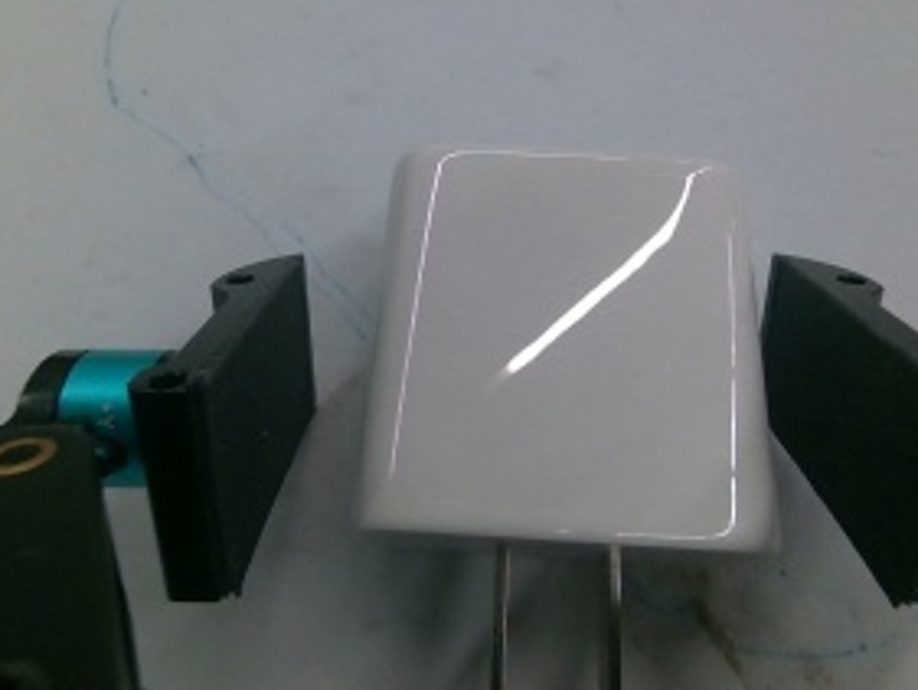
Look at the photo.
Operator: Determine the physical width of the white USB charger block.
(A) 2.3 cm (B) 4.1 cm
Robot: B
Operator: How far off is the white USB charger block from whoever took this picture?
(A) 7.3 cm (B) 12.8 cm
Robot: A
